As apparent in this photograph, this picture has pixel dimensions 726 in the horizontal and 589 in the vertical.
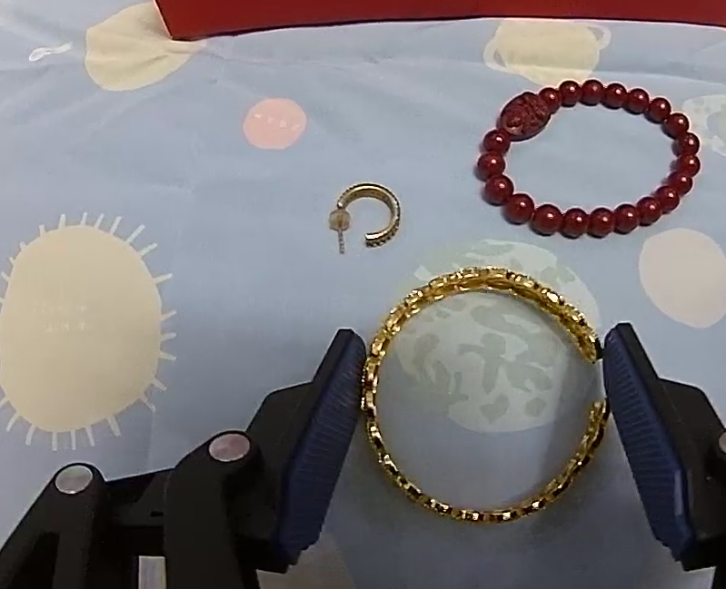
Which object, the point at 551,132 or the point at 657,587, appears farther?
the point at 551,132

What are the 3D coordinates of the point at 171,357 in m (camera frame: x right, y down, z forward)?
(-0.051, 0.018, 0.141)

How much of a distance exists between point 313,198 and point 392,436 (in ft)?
0.221

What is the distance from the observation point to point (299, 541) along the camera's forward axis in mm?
81

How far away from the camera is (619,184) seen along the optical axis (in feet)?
0.480

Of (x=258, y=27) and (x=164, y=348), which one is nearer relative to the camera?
(x=164, y=348)

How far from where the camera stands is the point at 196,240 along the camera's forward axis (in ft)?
0.498

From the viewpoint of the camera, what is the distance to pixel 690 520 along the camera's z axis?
64 millimetres

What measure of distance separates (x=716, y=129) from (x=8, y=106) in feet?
0.850

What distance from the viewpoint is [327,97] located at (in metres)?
0.165

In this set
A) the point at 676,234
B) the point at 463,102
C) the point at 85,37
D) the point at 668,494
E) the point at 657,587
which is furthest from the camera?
the point at 85,37

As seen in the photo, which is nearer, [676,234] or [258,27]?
[676,234]

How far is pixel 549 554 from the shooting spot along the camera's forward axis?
116 millimetres

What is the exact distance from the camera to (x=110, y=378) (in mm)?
140

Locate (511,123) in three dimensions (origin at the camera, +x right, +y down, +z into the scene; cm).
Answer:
(4.2, -4.9, 15.1)

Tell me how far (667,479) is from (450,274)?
0.080m

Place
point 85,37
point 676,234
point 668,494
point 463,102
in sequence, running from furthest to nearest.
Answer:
point 85,37
point 463,102
point 676,234
point 668,494

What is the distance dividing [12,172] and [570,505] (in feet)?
0.651

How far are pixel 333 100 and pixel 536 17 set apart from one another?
0.077 m

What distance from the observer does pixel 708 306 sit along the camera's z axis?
0.131 metres

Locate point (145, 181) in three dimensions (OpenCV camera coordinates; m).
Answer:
(-0.067, -0.031, 0.160)

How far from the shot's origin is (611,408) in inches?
4.36

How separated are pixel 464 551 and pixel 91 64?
0.198 meters
